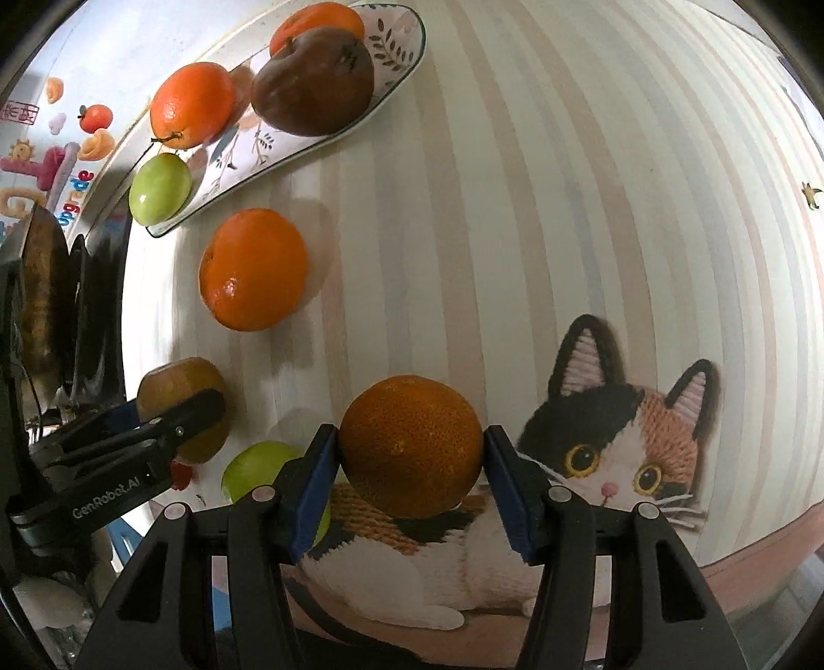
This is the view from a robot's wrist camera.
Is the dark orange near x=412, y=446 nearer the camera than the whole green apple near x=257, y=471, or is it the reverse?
The dark orange.
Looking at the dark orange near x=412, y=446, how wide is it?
4.8 centimetres.
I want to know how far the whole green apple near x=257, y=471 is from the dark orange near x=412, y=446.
8.7 centimetres.
